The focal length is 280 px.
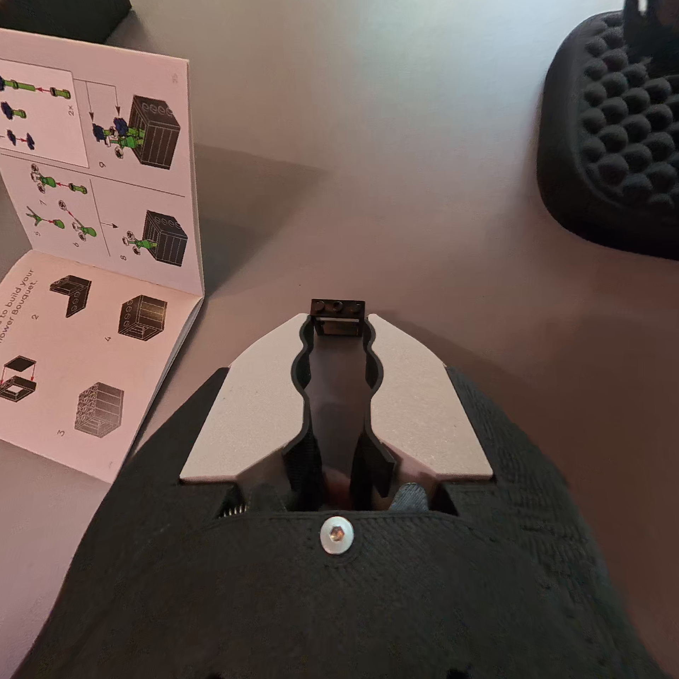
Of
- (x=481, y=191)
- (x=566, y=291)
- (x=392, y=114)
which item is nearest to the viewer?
(x=566, y=291)

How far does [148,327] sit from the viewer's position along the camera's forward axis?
0.158 m

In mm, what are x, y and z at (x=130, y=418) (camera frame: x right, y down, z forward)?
(-106, 40, 145)

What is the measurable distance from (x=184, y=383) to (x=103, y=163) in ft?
0.379

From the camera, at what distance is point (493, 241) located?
0.547 feet

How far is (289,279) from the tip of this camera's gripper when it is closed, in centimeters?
4.5

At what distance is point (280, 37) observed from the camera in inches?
9.28

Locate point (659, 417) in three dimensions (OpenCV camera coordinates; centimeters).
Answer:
(14.9, 3.6, 13.2)

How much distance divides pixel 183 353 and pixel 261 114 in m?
0.183

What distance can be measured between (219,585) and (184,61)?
0.558 ft

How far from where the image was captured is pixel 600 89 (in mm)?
168

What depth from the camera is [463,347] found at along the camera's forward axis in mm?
148

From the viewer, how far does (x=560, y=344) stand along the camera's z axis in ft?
0.478

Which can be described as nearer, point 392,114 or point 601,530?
point 601,530

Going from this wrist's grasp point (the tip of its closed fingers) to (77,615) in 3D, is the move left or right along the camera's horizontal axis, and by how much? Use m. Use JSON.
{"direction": "left", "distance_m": 0.040}

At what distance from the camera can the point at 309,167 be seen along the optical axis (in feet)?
0.628

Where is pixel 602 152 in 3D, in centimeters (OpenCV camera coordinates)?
(14.4, -10.2, 15.6)

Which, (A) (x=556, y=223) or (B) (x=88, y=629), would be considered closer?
(B) (x=88, y=629)

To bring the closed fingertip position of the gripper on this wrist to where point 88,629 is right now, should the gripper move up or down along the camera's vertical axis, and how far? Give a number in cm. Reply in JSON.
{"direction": "down", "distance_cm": 5.0}

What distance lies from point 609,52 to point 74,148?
314 millimetres

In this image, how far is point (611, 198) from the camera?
0.491 ft

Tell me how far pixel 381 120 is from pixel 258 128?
8.8 cm

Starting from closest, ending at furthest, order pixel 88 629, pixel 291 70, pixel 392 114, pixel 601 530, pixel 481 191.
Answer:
1. pixel 88 629
2. pixel 601 530
3. pixel 481 191
4. pixel 392 114
5. pixel 291 70

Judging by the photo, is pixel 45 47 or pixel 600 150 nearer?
pixel 45 47

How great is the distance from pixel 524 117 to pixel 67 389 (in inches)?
12.83

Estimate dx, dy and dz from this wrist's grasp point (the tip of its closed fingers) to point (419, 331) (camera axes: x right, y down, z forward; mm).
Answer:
(44, 5, 9)

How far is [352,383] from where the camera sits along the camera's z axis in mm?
146
